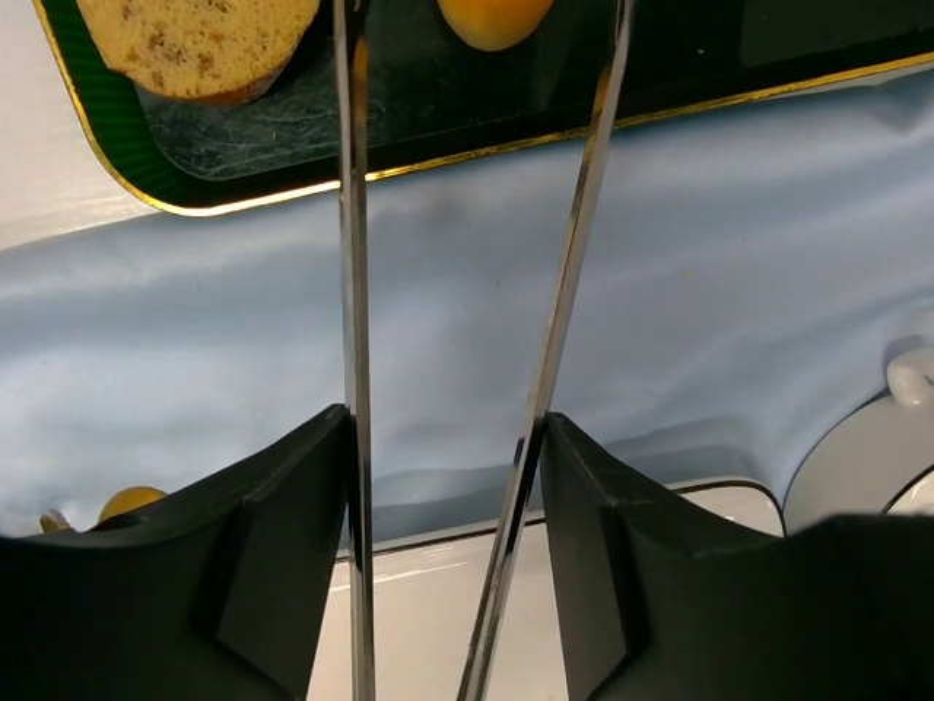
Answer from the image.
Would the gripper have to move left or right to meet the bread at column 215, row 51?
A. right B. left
B
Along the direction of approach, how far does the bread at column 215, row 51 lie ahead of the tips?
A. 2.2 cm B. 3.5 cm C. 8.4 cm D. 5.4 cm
C
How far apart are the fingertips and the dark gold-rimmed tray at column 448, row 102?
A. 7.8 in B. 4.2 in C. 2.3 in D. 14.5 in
B
